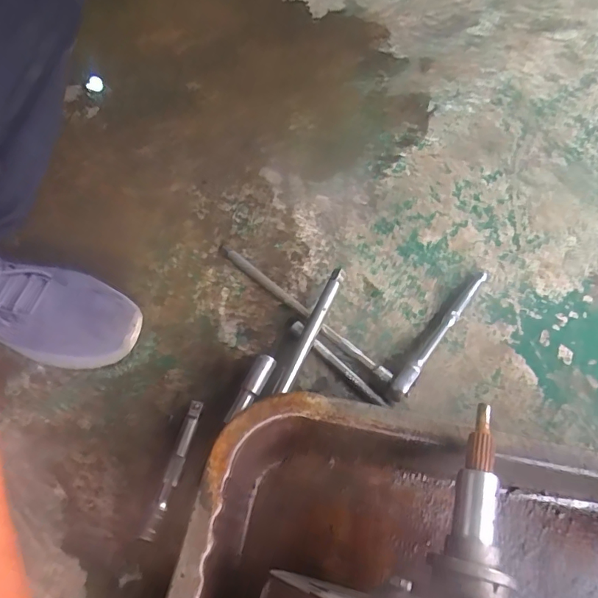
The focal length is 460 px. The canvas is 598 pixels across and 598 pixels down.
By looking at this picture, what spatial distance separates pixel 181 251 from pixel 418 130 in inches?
15.14

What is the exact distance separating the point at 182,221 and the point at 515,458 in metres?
0.45

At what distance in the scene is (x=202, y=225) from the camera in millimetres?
578

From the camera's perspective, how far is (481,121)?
69.4 centimetres

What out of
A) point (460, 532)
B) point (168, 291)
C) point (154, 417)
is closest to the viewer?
point (460, 532)

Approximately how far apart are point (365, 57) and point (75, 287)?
585 mm

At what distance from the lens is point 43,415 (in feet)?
1.50

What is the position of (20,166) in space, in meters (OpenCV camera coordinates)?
(-0.197, -0.093, 0.322)

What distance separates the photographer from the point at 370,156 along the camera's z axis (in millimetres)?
649

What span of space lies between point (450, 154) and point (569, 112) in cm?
20.4

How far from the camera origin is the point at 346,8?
815mm

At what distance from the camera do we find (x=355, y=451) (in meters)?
0.43

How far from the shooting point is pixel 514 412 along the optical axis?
465 millimetres

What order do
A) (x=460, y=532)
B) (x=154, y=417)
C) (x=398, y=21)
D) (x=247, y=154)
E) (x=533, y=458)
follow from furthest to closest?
1. (x=398, y=21)
2. (x=247, y=154)
3. (x=154, y=417)
4. (x=533, y=458)
5. (x=460, y=532)

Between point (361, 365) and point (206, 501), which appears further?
point (361, 365)

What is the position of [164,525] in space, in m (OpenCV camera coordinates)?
(-0.121, 0.204, 0.412)

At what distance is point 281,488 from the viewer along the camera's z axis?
1.393 feet

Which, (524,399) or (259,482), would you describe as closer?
(259,482)

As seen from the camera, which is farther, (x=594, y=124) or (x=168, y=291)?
(x=594, y=124)

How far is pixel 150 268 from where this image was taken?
55.1 centimetres

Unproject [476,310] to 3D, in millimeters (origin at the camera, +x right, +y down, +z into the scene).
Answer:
(202, 13, 524)

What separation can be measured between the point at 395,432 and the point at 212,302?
0.26m

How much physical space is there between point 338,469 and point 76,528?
0.24 m
